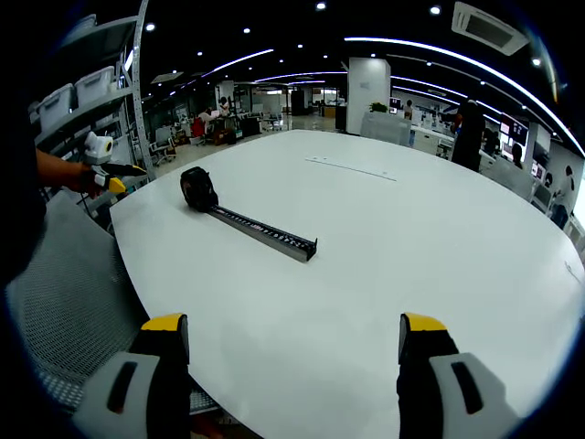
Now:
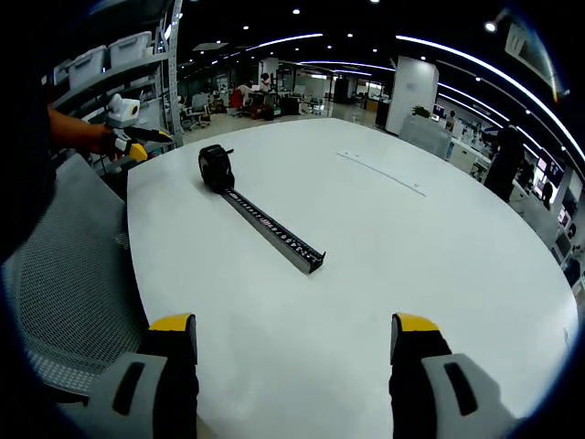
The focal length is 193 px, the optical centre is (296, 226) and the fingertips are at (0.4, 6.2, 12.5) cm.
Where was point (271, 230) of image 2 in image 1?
[263, 233]
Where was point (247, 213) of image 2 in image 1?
[236, 223]
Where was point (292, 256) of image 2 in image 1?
[286, 250]
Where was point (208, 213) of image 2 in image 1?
[198, 231]
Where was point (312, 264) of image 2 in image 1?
[308, 252]
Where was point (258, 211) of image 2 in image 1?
[246, 219]
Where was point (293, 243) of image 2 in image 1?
[286, 239]
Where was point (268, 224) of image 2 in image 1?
[258, 228]
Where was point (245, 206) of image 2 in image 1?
[233, 217]
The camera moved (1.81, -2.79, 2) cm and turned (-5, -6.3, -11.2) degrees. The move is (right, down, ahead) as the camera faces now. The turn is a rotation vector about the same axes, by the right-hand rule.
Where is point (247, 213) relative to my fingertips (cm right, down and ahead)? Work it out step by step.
Same point in image 1: (236, 223)
Lens distortion: small
Corrected for the turn = (236, 223) rotated by (5, 6.3, 11.2) degrees = (261, 197)
Shift in y = 197 - 213 = -16 px
Pixels from centre = 197 - 226 = -29 px
Depth = (focal length × move down - pixels from centre × move ahead) / shift = (193 × (-2.79) - (-29) × 2) / (-16) = (-538.47 - (-58)) / (-16) = -480.47 / (-16) = 30.0 cm
Right of the camera ≈ -7.8 cm
Down from the camera ≈ -2.0 cm
Offset = (right, down, depth) - fingertips = (-7.8, -2.0, 30.0) - (0.4, 6.2, 12.5) = (-8.2, -8.2, 17.5) cm
Between the fingers? no
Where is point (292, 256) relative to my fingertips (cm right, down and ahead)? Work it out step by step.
Same point in image 1: (286, 250)
Lens distortion: small
Corrected for the turn = (286, 250) rotated by (5, 6.3, 11.2) degrees = (304, 233)
Shift in y = 233 - 256 = -23 px
Pixels from centre = 233 - 226 = 7 px
Depth = (focal length × move down - pixels from centre × move ahead) / shift = (193 × (-2.79) - 7 × 2) / (-23) = (-538.47 - 14) / (-23) = -552.47 / (-23) = 24.0 cm
Right of the camera = (x - centre x) × depth / focal length = (292 - 296) × 24.0 / 193 = -0.5 cm
Down from the camera = (y - centre y) × depth / focal length = (256 - 226) × 24.0 / 193 = 3.7 cm
Offset = (right, down, depth) - fingertips = (-0.5, 3.7, 24.0) - (0.4, 6.2, 12.5) = (-0.9, -2.5, 11.5) cm
Between the fingers? no
